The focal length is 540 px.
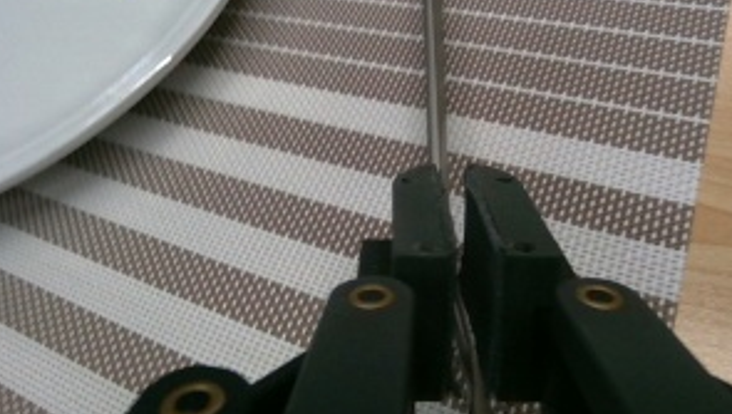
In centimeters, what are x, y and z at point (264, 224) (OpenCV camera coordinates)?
(-2.5, 0.4, 13.9)

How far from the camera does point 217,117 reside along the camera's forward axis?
0.534 feet

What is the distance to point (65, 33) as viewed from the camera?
20.0 centimetres

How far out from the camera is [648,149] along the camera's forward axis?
0.12 meters

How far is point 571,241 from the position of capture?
11.5cm

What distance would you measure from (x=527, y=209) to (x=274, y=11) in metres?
0.13

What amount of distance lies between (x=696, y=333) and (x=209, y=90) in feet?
0.47

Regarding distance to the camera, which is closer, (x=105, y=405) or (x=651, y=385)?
(x=651, y=385)

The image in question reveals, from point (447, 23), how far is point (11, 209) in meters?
0.14

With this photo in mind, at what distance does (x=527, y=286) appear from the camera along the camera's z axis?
75mm

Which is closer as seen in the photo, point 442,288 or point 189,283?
point 442,288

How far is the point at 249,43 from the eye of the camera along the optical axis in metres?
0.18

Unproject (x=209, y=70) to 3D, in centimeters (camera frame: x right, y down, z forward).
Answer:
(-5.0, -4.4, 17.4)

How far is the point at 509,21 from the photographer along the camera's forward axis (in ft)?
0.50

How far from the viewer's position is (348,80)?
15.6 centimetres

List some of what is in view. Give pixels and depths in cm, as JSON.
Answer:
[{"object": "striped placemat", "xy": [574, 43], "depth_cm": 14.1}, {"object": "thin metal utensil", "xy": [435, 70], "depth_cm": 14.5}, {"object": "plate", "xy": [31, 33], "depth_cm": 20.5}]

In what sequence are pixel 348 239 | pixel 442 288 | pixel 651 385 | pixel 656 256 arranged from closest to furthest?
pixel 651 385 → pixel 442 288 → pixel 656 256 → pixel 348 239
